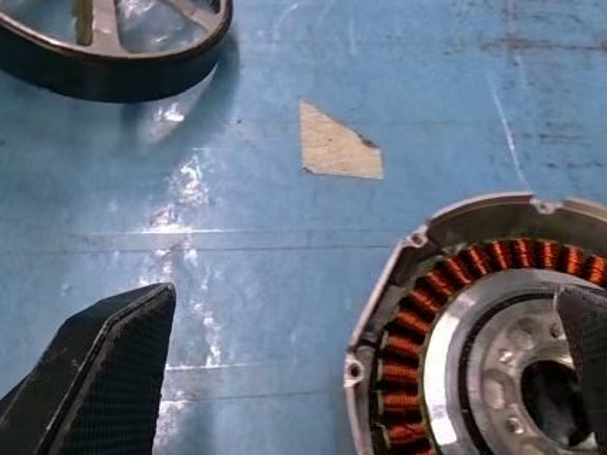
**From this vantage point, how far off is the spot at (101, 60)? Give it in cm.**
Around 14.6 cm.

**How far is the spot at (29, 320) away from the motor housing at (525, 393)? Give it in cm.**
They're about 11.4 cm apart.

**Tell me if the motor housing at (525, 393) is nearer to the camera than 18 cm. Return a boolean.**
true

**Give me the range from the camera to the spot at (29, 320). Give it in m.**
0.134 m from the camera.

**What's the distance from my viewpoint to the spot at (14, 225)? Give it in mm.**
Close to 147 mm.

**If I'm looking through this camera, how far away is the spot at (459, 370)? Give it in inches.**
Approximately 4.5 in.

